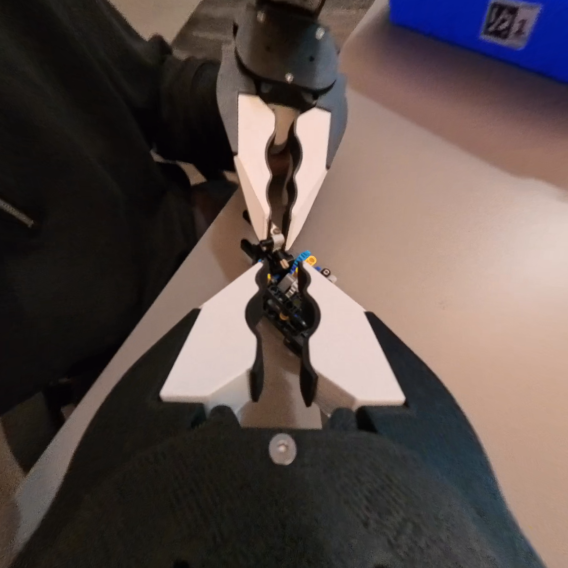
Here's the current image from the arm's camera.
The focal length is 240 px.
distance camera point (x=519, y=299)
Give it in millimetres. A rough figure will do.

168 millimeters.

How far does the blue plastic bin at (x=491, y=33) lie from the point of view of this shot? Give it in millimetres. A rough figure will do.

Its depth is about 207 millimeters.

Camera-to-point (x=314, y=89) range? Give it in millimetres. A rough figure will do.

164 millimeters or so.

